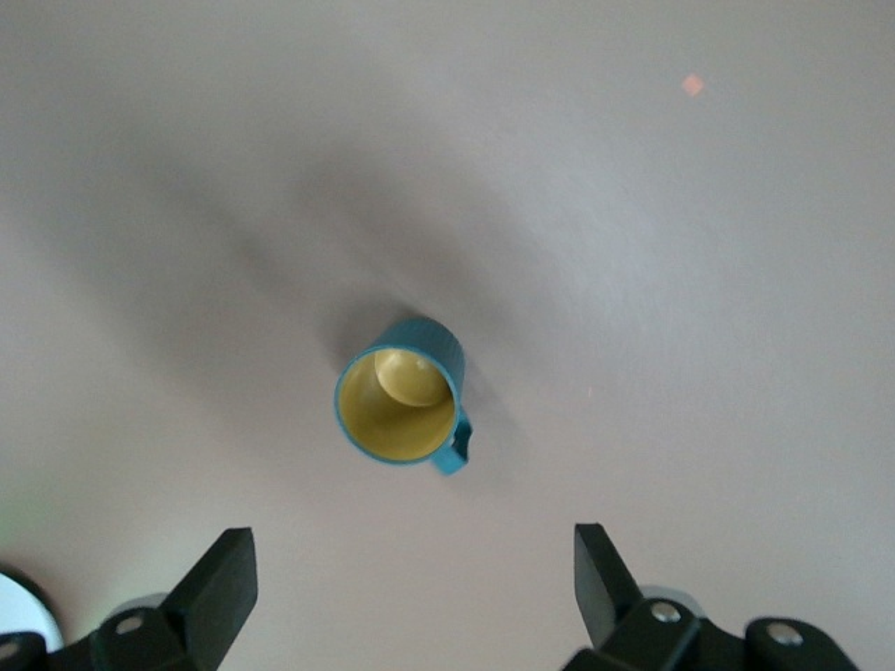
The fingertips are 27.0 cm off the tabletop.
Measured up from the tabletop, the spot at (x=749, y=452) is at 0.0 cm.
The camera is 41.4 cm above the tabletop.
